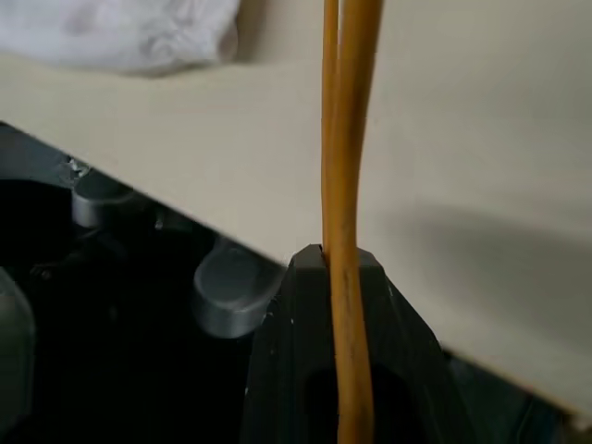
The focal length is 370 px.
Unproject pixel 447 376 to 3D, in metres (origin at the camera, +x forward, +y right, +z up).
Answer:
(0.058, 0.025, -0.025)

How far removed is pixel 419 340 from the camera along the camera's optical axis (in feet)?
0.206

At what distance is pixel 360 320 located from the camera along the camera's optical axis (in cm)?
6.2

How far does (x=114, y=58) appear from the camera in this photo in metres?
0.223

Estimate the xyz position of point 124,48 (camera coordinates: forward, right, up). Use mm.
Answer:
(214, -99, 104)

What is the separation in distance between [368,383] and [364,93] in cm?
4.5

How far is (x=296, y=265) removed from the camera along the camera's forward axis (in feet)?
0.253

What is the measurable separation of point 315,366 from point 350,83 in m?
0.044

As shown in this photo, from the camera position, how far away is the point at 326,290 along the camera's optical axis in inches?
2.77

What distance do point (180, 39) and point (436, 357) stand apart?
193mm

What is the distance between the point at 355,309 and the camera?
0.063 m

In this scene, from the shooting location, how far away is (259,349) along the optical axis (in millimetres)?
63

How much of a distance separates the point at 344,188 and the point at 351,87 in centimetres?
1.7

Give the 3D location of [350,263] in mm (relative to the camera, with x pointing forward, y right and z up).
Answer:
(68, 11, -8)

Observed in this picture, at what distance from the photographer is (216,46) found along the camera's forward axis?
17.6cm

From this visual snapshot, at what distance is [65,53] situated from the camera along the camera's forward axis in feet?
0.807
